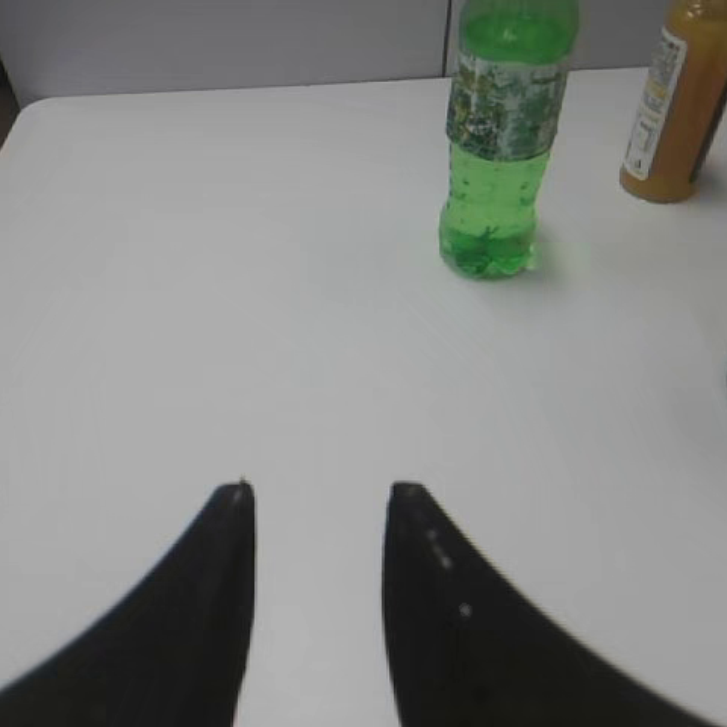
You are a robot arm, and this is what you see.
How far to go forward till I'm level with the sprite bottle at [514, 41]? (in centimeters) Roughly 29.1cm
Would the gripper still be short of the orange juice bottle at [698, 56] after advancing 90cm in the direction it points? No
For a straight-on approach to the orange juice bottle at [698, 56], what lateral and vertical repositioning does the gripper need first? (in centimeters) Right by 22.7cm / up by 7.6cm
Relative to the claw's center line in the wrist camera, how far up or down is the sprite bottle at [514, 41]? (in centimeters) Up by 8.2cm
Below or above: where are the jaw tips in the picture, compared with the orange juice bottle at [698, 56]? Below
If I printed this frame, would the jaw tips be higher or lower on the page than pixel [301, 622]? Higher
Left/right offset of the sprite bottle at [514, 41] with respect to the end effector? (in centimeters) Right by 9.8cm
